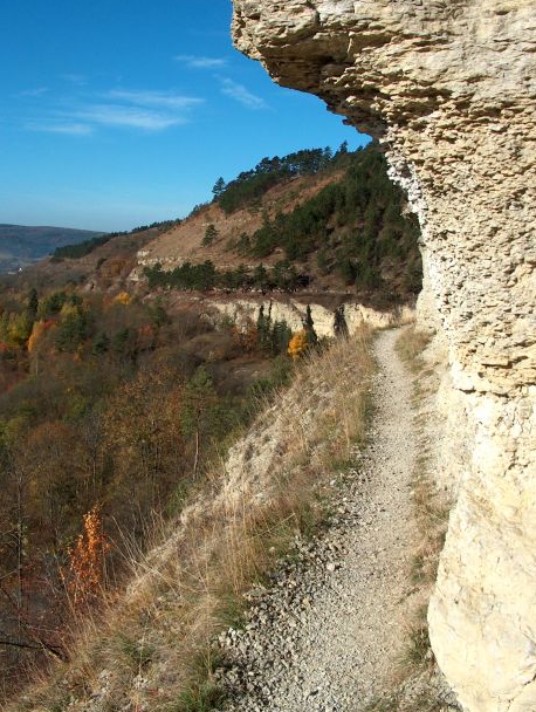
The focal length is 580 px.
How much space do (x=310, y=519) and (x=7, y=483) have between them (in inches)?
786

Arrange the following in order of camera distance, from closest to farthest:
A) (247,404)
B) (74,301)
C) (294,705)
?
(294,705) < (247,404) < (74,301)

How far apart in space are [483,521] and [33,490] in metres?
23.3

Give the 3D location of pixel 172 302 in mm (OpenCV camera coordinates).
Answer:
(-8978, -5023, 55023)

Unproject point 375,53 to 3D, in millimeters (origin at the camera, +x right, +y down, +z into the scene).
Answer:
(497, -1405, 2675)

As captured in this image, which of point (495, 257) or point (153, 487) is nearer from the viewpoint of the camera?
point (495, 257)

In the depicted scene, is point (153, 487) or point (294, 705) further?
point (153, 487)

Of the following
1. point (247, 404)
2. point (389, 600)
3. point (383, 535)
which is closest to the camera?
point (389, 600)

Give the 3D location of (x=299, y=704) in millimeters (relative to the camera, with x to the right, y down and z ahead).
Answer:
(226, 2521, 4251)

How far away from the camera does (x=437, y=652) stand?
3.36 m

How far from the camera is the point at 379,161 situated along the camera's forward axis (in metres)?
50.8

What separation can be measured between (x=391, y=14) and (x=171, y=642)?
16.0ft

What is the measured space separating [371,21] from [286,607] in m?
4.58

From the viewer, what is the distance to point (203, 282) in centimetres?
5393

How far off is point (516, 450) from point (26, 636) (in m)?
7.37

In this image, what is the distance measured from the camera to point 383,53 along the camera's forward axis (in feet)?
8.72

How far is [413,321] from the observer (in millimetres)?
21743

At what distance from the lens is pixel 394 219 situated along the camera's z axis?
44.3 metres

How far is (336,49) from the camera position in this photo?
2747mm

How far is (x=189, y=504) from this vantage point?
10770 millimetres

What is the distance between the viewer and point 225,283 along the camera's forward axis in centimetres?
5214

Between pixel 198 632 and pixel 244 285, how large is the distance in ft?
154

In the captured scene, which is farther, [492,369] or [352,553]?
[352,553]
